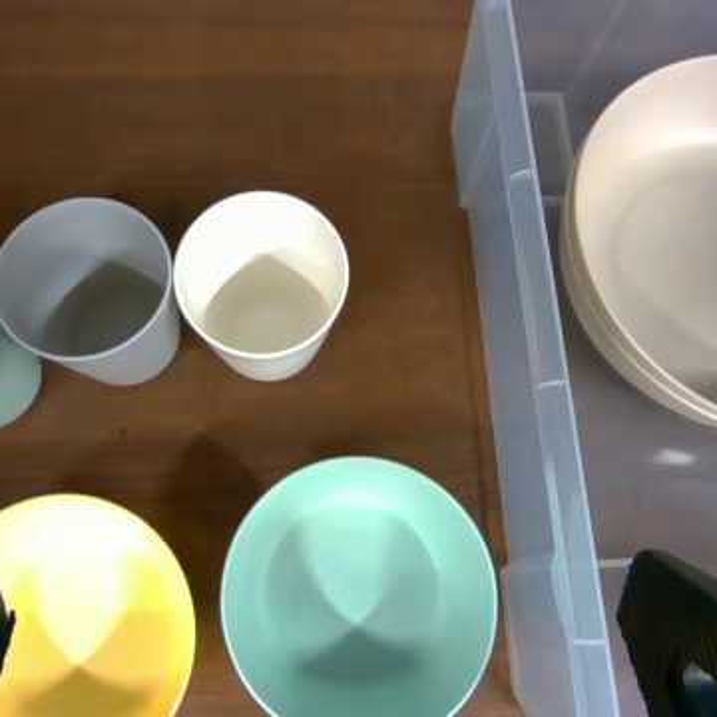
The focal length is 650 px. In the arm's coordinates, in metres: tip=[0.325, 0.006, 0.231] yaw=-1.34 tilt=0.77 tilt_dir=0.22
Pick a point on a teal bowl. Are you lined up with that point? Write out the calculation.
Teal bowl: pixel (361, 576)
Where the gripper would land if lowered vertically: (311, 576)
Error right in the picture ≈ 0.026 m
Error up in the picture ≈ 0.000 m
Picture right, in the arm's axes = (cos(yaw), sin(yaw)) = (cos(-1.34), sin(-1.34)) = (0.229, -0.973)
Picture up, in the arm's axes = (-sin(yaw), cos(yaw)) = (0.973, 0.229)
Move = error right × picture right + error up × picture up = 0.026 × (0.229, -0.973) + 0.000 × (0.973, 0.229) = (0.006, -0.025) m
Target = tip + move = (0.325, 0.006) + (0.006, -0.025) = (0.331, -0.019) m
Length of the move = √(0.006² + (-0.025)²) = 0.026 m
Lined up (within 0.02 m)? 0.026 ≥ 0.02, so no
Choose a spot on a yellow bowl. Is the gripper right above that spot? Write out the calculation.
Yellow bowl: pixel (94, 588)
Where the gripper would land if lowered vertically: (311, 576)
Error right in the picture ≈ -0.107 m
Error up in the picture ≈ -0.007 m
Picture right, in the arm's axes = (cos(yaw), sin(yaw)) = (cos(-1.34), sin(-1.34)) = (0.229, -0.973)
Picture up, in the arm's axes = (-sin(yaw), cos(yaw)) = (0.973, 0.229)
Move = error right × picture right + error up × picture up = -0.107 × (0.229, -0.973) + (-0.007) × (0.973, 0.229) = (-0.031, 0.103) m
Target = tip + move = (0.325, 0.006) + (-0.031, 0.103) = (0.294, 0.109) m
Length of the move = √((-0.031)² + 0.103²) = 0.108 m
Lined up (within 0.02 m)? 0.108 ≥ 0.02, so no
